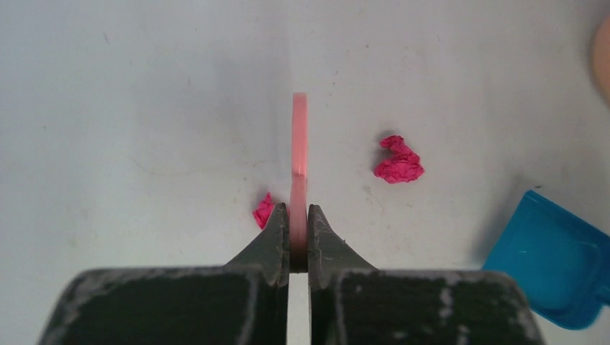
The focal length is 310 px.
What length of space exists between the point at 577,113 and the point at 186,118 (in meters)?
0.527

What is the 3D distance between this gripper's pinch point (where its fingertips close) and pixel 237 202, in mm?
218

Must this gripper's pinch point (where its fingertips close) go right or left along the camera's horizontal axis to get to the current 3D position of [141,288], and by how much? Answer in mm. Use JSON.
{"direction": "left", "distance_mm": 16}

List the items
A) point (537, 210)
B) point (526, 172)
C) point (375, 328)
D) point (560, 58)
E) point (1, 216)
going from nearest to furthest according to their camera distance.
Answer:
point (375, 328) → point (1, 216) → point (537, 210) → point (526, 172) → point (560, 58)

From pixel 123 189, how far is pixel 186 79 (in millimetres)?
145

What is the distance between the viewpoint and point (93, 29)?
0.359 metres

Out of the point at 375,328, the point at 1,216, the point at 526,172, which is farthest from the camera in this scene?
the point at 526,172

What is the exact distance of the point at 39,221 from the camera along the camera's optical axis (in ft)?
1.056

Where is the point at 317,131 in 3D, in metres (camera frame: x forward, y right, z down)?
(0.377, 0.013, -0.051)

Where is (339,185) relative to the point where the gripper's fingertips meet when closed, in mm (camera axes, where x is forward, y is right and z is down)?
(222, 41, -3)

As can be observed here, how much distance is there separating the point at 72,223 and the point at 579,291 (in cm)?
58.4

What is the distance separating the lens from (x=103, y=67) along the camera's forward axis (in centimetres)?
35.4

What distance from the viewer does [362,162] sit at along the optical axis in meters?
0.379

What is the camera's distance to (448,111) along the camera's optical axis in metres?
0.406

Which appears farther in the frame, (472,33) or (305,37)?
(472,33)

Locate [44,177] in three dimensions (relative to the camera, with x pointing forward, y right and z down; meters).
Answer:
(0.329, -0.281, 0.004)

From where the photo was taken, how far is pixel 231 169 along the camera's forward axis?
0.357 meters

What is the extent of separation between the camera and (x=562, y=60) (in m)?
0.443

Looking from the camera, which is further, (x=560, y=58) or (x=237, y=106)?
(x=560, y=58)

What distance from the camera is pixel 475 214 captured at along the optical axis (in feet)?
1.280

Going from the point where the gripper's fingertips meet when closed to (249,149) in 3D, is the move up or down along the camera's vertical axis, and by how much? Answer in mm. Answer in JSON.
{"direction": "up", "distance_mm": 47}

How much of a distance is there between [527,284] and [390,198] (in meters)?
0.195

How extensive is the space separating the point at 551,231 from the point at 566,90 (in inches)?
8.22

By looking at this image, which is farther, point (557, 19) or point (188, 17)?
point (557, 19)

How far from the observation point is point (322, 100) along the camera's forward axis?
1.261ft

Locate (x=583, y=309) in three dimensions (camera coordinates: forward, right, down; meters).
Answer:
(0.353, 0.318, 0.156)

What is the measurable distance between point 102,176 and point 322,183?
246 mm
